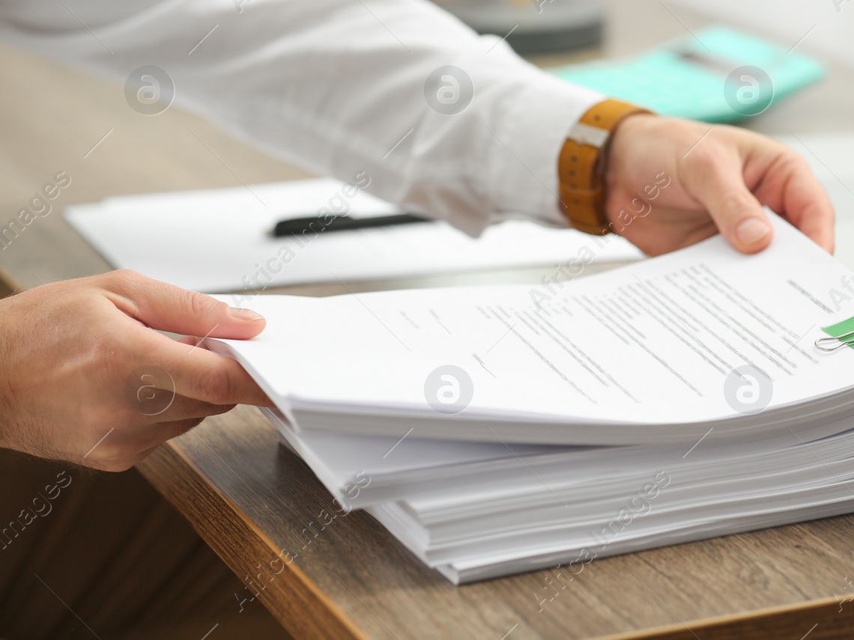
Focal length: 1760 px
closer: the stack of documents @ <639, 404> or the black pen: The stack of documents
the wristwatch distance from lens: 0.868m
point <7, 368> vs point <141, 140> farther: Point <141, 140>
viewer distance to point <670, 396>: 0.672m
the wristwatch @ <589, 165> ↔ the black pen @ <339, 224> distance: 0.157m
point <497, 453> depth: 0.648m
